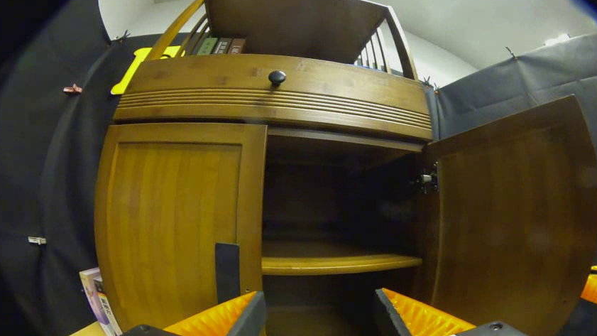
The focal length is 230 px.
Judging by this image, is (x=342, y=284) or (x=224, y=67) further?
(x=342, y=284)

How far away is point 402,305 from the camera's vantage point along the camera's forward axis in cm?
10.1

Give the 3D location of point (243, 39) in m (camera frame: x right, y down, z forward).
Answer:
(-0.194, -0.492, 0.635)

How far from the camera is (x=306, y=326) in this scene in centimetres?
48.7

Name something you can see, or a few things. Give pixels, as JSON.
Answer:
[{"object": "top shelf", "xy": [291, 12]}]

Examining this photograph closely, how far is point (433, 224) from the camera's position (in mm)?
307

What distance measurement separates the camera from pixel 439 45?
168.1 cm

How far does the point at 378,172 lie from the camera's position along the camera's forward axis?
0.552 meters

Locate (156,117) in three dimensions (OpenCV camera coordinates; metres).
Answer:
(-0.226, -0.095, 0.302)

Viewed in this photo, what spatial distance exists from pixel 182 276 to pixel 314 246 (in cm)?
31.0

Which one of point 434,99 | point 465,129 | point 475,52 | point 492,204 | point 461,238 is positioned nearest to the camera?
point 492,204

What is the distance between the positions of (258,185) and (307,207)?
37.0cm

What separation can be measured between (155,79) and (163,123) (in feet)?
0.377

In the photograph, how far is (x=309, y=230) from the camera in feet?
2.099

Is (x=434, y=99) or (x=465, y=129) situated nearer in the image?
(x=465, y=129)

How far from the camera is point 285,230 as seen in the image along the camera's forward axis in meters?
0.635

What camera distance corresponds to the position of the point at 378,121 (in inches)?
13.54

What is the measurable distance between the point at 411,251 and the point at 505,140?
276 mm
